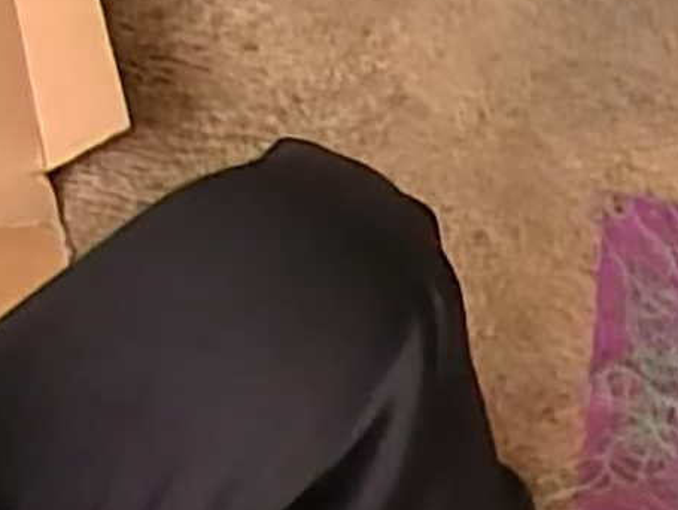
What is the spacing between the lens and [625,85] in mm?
984

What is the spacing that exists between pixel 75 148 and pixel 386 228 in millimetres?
572

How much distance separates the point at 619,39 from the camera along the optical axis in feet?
3.334

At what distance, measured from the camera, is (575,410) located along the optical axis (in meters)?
0.823

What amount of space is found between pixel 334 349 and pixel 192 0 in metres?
0.723

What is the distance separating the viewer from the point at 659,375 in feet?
2.721

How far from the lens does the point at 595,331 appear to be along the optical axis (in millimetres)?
856

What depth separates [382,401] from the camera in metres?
0.373

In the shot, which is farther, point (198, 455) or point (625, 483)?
point (625, 483)

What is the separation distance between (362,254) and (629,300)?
0.532 meters

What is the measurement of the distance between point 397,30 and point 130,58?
23.5 cm

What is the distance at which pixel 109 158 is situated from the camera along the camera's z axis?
0.933 metres

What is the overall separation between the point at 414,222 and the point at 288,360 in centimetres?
7.0

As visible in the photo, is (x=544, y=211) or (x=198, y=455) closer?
(x=198, y=455)

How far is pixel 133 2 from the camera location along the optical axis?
102.7cm

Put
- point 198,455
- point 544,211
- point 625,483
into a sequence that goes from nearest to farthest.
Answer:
point 198,455 < point 625,483 < point 544,211

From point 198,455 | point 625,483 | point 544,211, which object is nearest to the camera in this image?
point 198,455

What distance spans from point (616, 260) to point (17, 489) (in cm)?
61.3

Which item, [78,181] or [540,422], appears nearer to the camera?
[540,422]

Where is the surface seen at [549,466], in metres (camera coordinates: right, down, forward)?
(0.154, 0.154, 0.801)

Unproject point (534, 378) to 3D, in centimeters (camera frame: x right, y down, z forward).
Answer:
(14.9, 9.4, 84.3)

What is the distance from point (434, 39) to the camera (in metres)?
1.001

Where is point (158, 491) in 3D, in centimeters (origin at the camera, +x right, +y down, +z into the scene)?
(-6.1, 8.0, 37.7)
